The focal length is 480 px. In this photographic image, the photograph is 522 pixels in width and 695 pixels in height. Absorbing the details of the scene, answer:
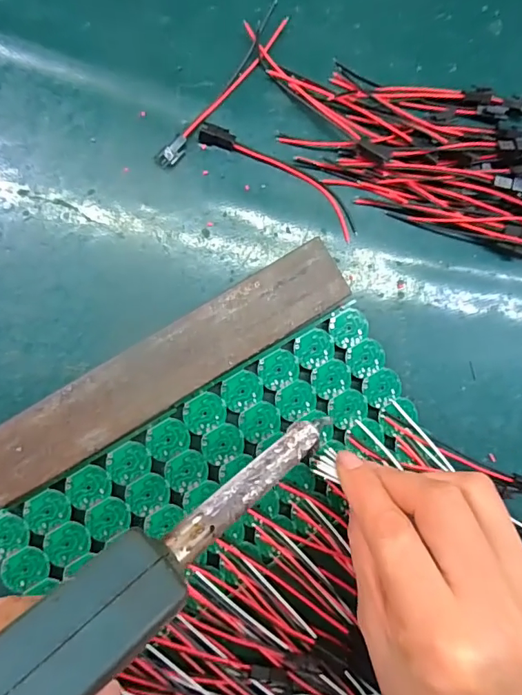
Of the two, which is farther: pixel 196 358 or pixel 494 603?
pixel 196 358

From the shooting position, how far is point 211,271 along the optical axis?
254 millimetres

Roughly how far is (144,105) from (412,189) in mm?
150

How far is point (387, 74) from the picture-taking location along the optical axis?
270 mm

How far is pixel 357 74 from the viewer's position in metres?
0.267

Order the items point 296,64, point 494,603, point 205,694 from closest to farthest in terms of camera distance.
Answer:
point 494,603 → point 205,694 → point 296,64

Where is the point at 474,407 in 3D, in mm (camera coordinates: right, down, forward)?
(122, 34, 277)

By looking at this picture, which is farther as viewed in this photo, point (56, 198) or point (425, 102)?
point (425, 102)

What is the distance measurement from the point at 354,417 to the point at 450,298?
3.52 inches

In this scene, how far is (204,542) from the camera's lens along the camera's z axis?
16.1 centimetres

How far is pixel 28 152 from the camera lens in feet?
0.786

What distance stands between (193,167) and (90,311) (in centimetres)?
9.2

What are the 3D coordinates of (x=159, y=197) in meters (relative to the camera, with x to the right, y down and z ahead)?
(-0.053, -0.078, 0.249)

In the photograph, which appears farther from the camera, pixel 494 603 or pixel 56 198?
pixel 56 198

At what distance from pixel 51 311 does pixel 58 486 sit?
0.085 meters

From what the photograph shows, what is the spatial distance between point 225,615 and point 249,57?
28.8cm

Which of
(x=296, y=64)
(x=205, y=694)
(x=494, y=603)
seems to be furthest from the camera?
(x=296, y=64)

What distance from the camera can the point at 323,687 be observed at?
0.245 m

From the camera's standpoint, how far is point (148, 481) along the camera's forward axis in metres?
0.239

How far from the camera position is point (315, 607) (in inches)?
9.64

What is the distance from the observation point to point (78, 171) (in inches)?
9.58

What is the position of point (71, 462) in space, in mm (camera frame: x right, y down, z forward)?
(-90, 55, 228)

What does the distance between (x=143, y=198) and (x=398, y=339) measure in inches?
6.15
